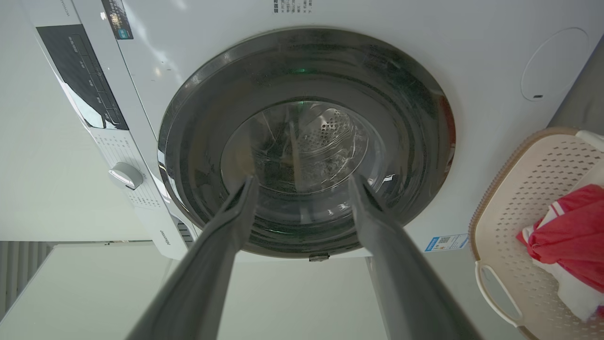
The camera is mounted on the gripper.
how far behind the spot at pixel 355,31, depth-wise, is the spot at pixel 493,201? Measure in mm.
about 127 millimetres
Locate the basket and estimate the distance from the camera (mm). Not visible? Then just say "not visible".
519,198, 420 millimetres
